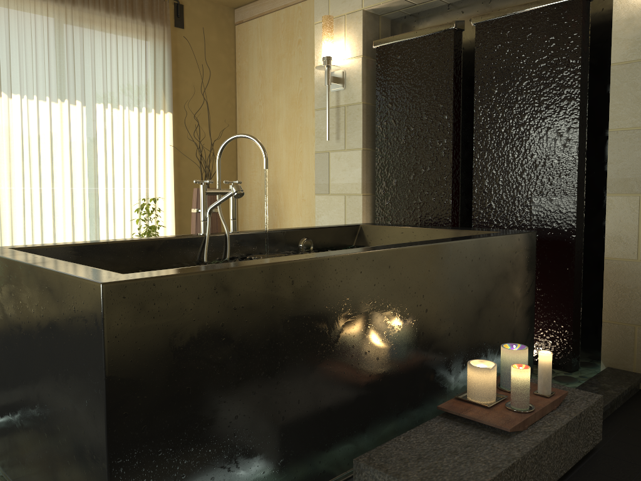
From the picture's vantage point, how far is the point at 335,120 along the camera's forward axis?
393cm

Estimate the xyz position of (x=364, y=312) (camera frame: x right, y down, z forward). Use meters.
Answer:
(0.14, 0.26, 1.79)

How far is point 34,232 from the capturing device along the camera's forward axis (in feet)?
13.2

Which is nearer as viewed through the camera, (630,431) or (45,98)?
(630,431)

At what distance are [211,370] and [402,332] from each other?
2.60 feet

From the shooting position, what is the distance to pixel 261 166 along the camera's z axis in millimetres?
5053

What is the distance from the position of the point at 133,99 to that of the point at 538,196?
322 cm

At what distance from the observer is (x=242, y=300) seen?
1.44m

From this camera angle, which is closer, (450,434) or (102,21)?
(450,434)

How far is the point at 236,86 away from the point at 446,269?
3.70m

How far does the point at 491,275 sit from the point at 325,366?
102 centimetres

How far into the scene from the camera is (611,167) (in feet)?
8.75

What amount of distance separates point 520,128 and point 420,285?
4.69ft

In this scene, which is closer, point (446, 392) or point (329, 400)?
point (329, 400)

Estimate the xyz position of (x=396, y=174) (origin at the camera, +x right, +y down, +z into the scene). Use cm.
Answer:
(49, -37, 360)

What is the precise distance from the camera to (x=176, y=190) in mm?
4869

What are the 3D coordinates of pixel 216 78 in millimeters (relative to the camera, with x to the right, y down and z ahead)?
(-952, -1410, 5103)

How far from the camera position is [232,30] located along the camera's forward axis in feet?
17.1

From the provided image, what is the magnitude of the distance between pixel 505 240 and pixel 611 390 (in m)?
0.79

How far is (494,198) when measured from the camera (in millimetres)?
3121

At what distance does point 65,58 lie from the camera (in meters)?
4.12

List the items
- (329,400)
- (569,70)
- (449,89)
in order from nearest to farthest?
1. (329,400)
2. (569,70)
3. (449,89)

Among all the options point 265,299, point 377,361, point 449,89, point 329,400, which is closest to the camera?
point 265,299
